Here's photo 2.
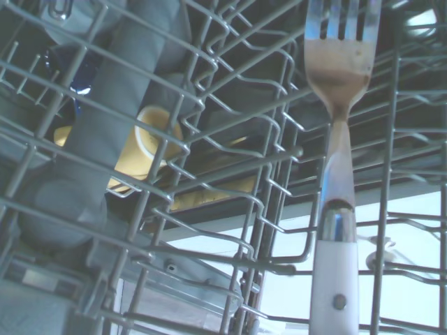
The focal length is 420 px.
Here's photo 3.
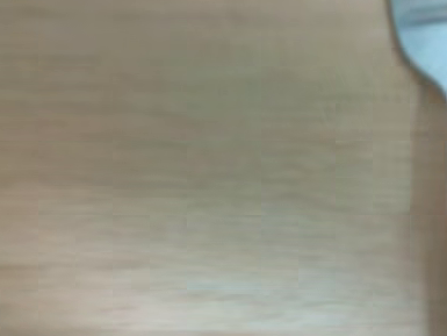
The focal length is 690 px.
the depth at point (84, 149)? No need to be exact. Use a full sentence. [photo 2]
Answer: The picture puts point (84, 149) at a depth of 21 centimetres.
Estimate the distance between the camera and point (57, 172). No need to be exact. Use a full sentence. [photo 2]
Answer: The distance from the camera to point (57, 172) is 20 centimetres.
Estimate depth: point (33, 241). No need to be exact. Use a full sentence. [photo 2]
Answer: The distance from the camera to point (33, 241) is 18 centimetres.
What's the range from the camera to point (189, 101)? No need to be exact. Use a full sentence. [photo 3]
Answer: Point (189, 101) is at a depth of 17 centimetres.
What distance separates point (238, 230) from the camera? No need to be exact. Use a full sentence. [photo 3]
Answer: The camera is separated from point (238, 230) by 17 centimetres.
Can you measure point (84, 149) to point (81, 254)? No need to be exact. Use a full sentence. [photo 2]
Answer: distance from point (84, 149) to point (81, 254) is roughly 5 centimetres
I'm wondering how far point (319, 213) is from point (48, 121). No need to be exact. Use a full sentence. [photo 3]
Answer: Measured in 3D, the distance from point (48, 121) to point (319, 213) is 7 centimetres.
